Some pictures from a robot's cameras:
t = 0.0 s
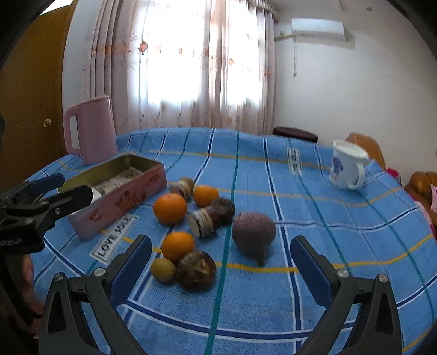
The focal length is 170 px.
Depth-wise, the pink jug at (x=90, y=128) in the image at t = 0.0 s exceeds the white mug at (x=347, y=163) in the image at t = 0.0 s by 8.5 cm.
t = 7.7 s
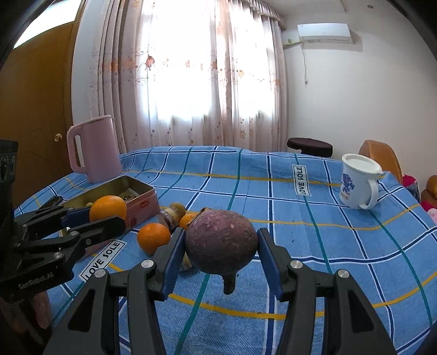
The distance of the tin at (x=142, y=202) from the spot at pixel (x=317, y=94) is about 255.6 cm.
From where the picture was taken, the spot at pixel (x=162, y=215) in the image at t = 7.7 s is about 24.2 cm away.
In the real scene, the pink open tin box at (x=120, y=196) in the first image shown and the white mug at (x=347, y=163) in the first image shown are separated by 44.9 cm, point to point.
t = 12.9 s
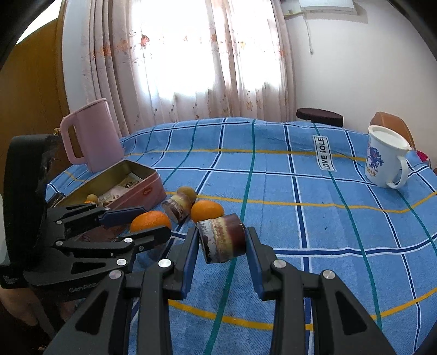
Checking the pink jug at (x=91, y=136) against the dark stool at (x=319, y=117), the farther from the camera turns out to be the dark stool.
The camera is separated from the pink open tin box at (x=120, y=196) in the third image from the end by 22.4 cm.
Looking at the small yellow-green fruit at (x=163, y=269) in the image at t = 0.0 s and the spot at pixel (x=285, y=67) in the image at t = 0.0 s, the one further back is the spot at pixel (x=285, y=67) in the image at t = 0.0 s.
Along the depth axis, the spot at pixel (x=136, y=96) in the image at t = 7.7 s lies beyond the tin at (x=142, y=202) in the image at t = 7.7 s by 66.3 cm.
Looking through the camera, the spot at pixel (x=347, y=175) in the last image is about 25.2 cm away.
